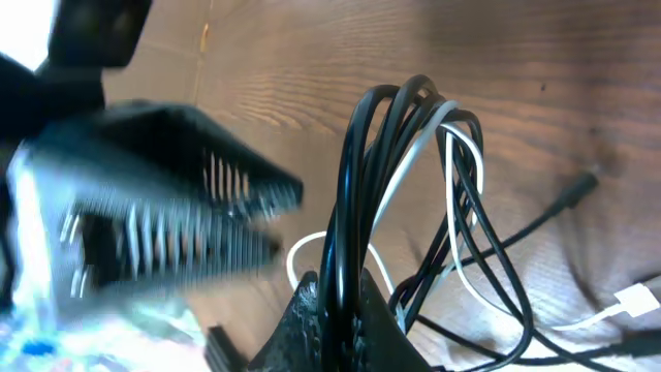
Looking through the camera, the spot at <643, 262> is about 182 mm away.
The image puts the spot at <130, 230> at a depth of 102 mm.
From the camera's viewpoint, the farther of the spot at <524, 273> and the spot at <75, 32> is the spot at <524, 273>.
The range from the camera to the spot at <161, 138> is 160 mm.
Measured from the camera, the spot at <570, 281> is 207 mm away.
As far as I can tell, the spot at <150, 130> is 151 mm from the camera.
